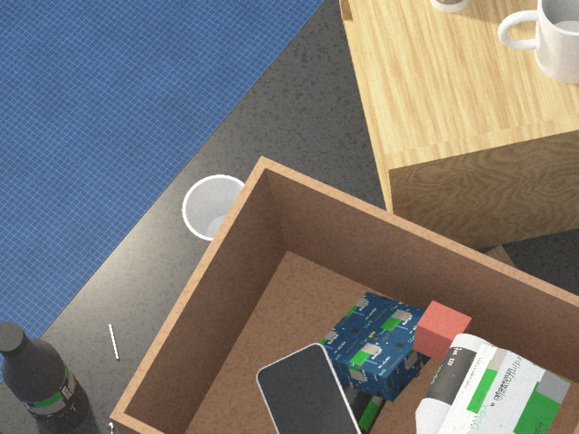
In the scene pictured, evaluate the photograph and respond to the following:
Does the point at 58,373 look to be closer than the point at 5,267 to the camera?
Yes

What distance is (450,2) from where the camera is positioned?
166.0cm

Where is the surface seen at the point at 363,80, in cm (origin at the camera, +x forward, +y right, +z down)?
(192.2, 8.4, -15.6)

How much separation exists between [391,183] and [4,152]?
129.0 centimetres

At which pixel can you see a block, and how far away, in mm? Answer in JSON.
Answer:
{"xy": [439, 330], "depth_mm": 1645}

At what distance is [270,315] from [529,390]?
40.8cm

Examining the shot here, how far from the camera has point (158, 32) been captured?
9.388 feet

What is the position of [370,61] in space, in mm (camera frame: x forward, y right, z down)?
(1666, 80, -153)

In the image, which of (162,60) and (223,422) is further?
(162,60)

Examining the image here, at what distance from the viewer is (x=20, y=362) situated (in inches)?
64.35

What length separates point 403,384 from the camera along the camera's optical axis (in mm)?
1678

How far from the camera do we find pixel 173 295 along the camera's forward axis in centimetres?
185.8

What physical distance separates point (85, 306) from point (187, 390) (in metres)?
0.192

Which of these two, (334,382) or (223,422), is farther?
(223,422)

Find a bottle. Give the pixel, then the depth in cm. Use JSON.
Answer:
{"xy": [42, 381], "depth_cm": 167.2}

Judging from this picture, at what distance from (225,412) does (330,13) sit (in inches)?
19.63

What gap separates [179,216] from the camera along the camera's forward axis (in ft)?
6.218

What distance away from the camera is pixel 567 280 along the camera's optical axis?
181.9 cm

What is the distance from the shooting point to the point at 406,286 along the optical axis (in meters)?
1.768
